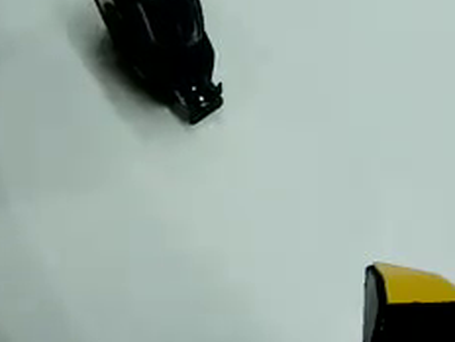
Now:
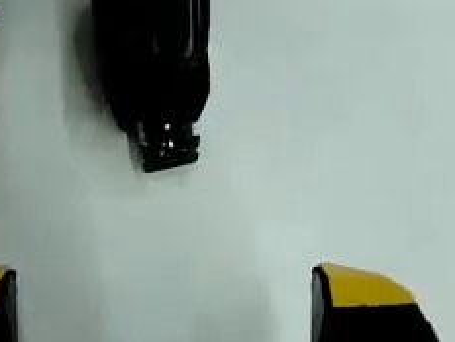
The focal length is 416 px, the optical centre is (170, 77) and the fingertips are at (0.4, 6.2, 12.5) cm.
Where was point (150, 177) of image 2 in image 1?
[195, 127]
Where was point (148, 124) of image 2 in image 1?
[181, 91]
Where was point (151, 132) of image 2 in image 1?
[187, 95]
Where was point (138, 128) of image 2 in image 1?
[176, 95]
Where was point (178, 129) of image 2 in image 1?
[203, 87]
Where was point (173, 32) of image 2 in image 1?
[183, 20]
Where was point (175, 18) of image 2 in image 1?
[179, 13]
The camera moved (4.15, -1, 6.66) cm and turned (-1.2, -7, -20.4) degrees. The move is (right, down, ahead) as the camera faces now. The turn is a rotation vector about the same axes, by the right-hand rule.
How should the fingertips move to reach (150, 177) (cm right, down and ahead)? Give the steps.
Same point in image 1: (195, 127)
Lens distortion: small
Without the rotation = (195, 127) rotated by (1.2, 7, 20.4) degrees = (228, 134)
Disparity in x = 228 - 150 = 78 px
Pixels from centre = 228 - 170 = 58 px
Depth = (focal length · move right - pixels from centre · move ahead) / disparity = (416 · 4.15 - 58 · 6.66) / 78 = (1726.4 - 386.28) / 78 = 1340.12 / 78 = 17.2 cm
Right of the camera ≈ -0.9 cm
Down from the camera ≈ 4.3 cm
From the fingertips = (right, down, depth) - fingertips = (-0.9, 4.3, 17.2) - (0.4, 6.2, 12.5) = (-1.3, -1.9, 4.7) cm
Between the fingers? no
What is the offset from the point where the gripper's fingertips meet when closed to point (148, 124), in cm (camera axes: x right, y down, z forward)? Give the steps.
Same point in image 1: (181, 91)
Lens distortion: small
Without the rotation = (181, 91) rotated by (1.2, 7, 20.4) degrees = (227, 95)
Disparity in x = 227 - 148 = 79 px
Pixels from centre = 227 - 170 = 57 px
Depth = (focal length · move right - pixels from centre · move ahead) / disparity = (416 · 4.15 - 57 · 6.66) / 79 = (1726.4 - 379.62) / 79 = 1346.78 / 79 = 17.0 cm
Right of the camera = (x - centre x) · depth / focal length = (148 - 170) · 17.0 / 416 = -0.9 cm
Down from the camera = (y - centre y) · depth / focal length = (124 - 77) · 17.0 / 416 = 1.9 cm
From the fingertips = (right, down, depth) - fingertips = (-0.9, 1.9, 17.0) - (0.4, 6.2, 12.5) = (-1.3, -4.3, 4.5) cm
Between the fingers? no
